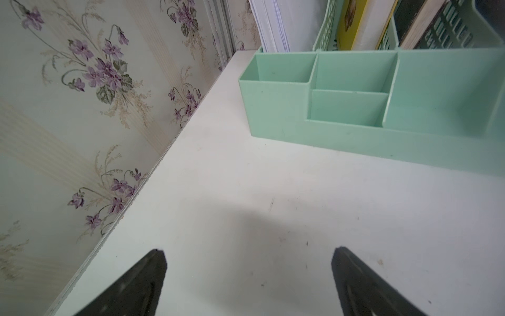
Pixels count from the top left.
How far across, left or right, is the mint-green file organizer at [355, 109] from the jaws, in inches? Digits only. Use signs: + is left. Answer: -4.9
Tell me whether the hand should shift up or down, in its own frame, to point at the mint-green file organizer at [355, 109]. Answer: up
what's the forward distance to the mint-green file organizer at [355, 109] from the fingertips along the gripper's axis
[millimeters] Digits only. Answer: 148
